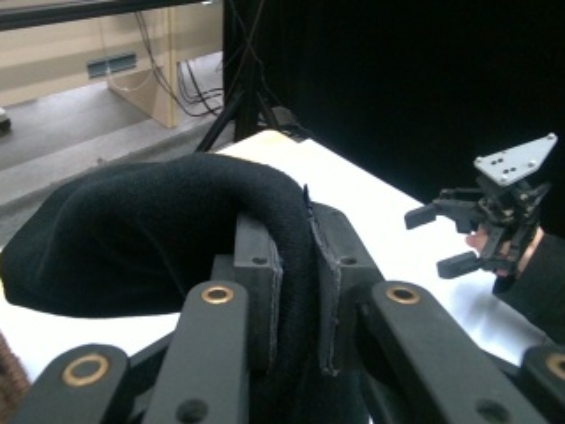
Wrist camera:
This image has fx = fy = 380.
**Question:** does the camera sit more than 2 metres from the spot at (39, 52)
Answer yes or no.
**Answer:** no

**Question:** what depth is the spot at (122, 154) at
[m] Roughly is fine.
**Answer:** 1.7 metres

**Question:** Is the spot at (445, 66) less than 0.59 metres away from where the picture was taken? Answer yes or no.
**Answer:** no

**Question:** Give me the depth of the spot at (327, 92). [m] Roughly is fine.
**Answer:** 1.4 metres

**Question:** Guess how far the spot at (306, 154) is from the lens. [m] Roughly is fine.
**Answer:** 0.8 metres

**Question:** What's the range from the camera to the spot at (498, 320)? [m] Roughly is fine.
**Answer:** 0.5 metres

